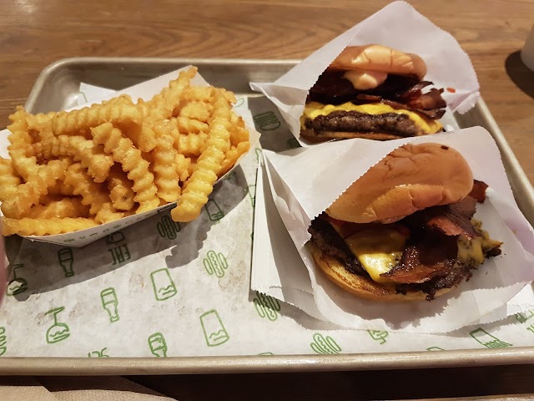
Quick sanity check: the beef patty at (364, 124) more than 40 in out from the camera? no
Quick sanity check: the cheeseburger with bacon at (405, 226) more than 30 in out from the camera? no
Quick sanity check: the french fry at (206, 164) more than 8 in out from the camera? yes
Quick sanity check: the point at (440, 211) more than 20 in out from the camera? no
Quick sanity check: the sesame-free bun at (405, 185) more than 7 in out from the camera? yes
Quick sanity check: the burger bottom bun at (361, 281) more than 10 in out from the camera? yes
